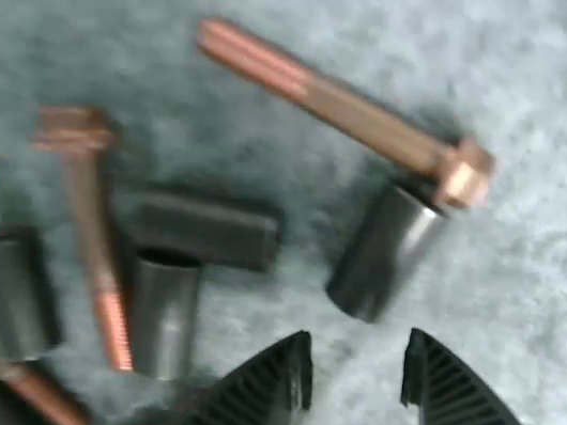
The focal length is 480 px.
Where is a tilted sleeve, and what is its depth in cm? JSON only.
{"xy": [381, 252], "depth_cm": 11.6}
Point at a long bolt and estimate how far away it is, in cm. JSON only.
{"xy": [345, 107], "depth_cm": 11.3}
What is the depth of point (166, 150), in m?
0.125
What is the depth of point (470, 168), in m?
0.109
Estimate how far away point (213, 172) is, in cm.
12.6
